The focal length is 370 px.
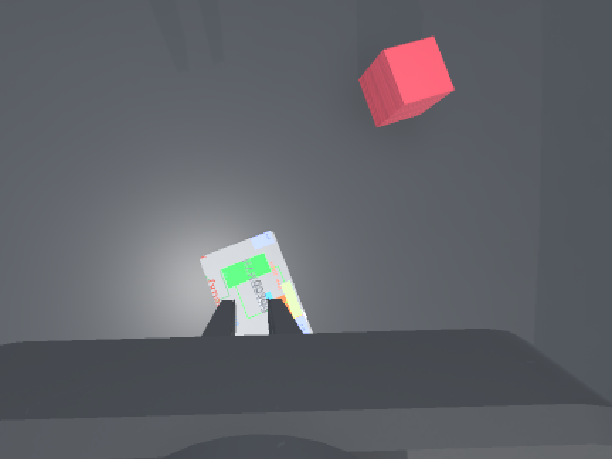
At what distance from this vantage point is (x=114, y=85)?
0.770 ft

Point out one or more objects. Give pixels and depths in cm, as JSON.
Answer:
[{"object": "card", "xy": [252, 282], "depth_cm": 24.5}, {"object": "block", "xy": [405, 81], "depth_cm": 25.6}]

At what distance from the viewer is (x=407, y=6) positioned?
314mm

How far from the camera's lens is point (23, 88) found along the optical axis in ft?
0.711

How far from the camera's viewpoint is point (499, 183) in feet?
1.037

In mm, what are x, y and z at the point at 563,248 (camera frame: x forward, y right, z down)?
(325, 195, 17)

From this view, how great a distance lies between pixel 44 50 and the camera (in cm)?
22.4

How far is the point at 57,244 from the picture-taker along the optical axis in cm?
21.0

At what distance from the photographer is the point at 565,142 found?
0.341 meters

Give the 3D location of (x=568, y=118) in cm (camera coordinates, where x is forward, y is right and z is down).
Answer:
(34.5, 20.8, -8.9)

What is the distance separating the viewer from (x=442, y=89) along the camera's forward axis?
264 mm
